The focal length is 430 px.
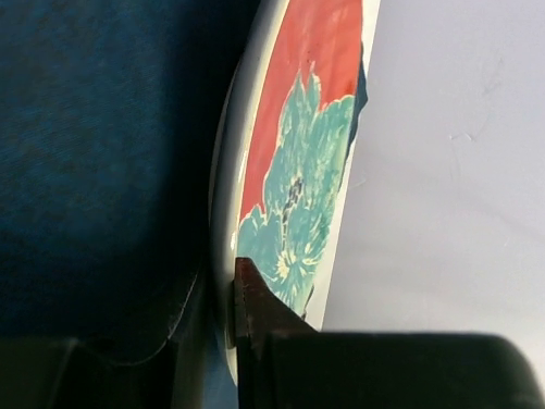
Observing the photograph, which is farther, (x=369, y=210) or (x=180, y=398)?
(x=369, y=210)

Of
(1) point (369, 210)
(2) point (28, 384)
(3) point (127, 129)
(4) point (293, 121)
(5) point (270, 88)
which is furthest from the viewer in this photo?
(1) point (369, 210)

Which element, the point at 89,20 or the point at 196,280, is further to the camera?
the point at 196,280

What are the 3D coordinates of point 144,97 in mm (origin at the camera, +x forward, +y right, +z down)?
(106, -33, -27)

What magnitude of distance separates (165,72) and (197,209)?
5.2cm

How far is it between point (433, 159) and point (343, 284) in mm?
242

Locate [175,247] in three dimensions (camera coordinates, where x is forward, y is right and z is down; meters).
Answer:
(0.139, -0.032, 0.014)

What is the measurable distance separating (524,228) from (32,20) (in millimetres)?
645

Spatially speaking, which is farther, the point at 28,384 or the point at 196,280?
the point at 196,280

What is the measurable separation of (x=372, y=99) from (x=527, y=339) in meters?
0.412

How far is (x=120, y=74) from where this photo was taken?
95mm

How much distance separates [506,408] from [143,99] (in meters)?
0.099

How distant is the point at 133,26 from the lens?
0.097 meters

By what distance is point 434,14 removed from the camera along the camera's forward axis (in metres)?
0.544

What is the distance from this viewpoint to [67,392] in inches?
1.41

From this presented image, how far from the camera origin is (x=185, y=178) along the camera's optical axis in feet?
0.445

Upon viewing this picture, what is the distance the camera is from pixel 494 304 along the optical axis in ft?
2.077

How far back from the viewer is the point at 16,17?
6.8cm

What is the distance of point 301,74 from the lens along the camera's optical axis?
0.689 ft

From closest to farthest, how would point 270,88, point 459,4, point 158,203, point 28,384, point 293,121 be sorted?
1. point 28,384
2. point 158,203
3. point 270,88
4. point 293,121
5. point 459,4

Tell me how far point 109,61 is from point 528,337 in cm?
71.0

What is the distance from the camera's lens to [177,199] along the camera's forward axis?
134mm

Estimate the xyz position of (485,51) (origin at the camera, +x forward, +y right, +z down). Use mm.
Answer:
(540, 259, -186)
